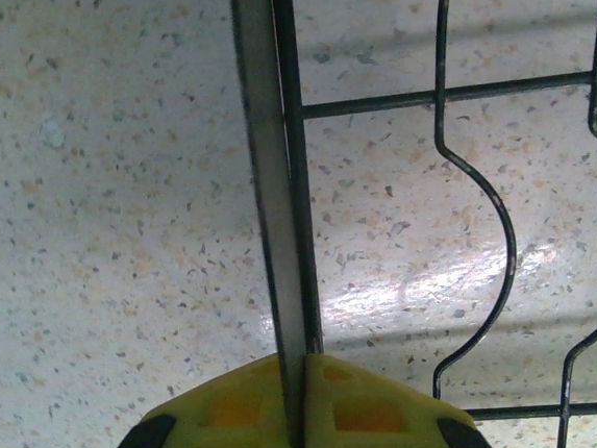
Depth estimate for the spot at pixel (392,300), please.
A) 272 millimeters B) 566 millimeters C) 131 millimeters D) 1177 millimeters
C
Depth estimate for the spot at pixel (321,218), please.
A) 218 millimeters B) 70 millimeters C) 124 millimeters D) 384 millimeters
C
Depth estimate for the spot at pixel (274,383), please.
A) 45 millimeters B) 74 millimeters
B
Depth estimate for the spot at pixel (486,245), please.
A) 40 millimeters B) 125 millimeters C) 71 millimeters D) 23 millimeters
B
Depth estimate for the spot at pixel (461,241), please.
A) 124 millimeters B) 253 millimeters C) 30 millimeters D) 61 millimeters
A
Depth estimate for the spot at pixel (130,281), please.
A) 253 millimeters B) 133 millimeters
B
